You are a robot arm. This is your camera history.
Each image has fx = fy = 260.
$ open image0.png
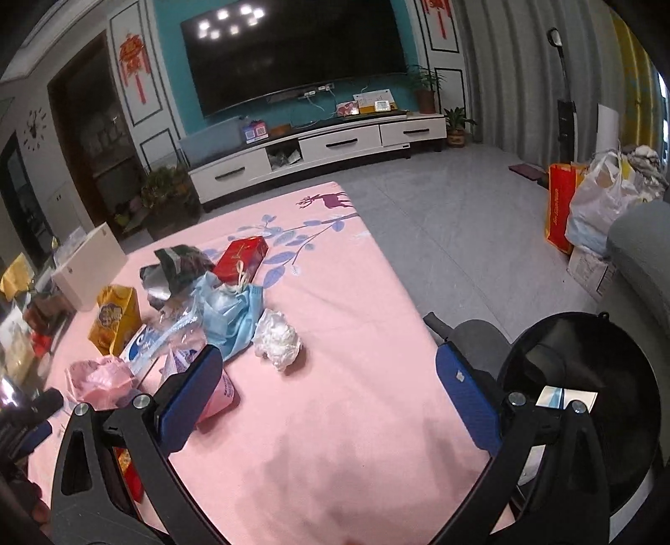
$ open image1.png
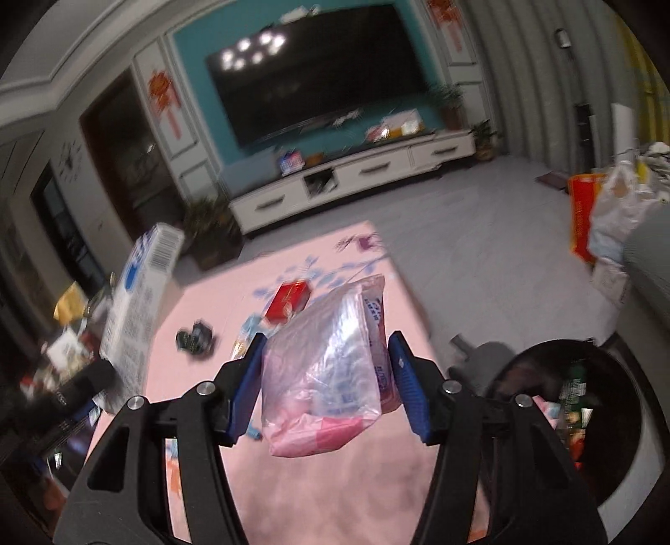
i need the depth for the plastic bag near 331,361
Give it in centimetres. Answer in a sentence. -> I'd say 8.5 cm.
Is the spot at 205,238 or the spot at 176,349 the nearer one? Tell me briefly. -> The spot at 176,349, by the look of it.
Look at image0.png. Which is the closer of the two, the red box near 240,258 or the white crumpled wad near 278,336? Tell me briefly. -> Closer: the white crumpled wad
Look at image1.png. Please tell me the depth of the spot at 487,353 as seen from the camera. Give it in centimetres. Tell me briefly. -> 42.5 cm.
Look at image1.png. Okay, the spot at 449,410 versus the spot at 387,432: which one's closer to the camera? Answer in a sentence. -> The spot at 449,410 sits closer.
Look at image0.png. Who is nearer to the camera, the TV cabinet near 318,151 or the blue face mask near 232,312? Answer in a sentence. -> The blue face mask is the nearer one.
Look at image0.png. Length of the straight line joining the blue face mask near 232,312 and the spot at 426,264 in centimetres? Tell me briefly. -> Around 79.0 cm, point to point.
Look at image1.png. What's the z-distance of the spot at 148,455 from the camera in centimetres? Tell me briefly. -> 4.4 cm, roughly.
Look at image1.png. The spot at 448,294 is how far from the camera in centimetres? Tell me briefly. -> 89.4 cm, roughly.
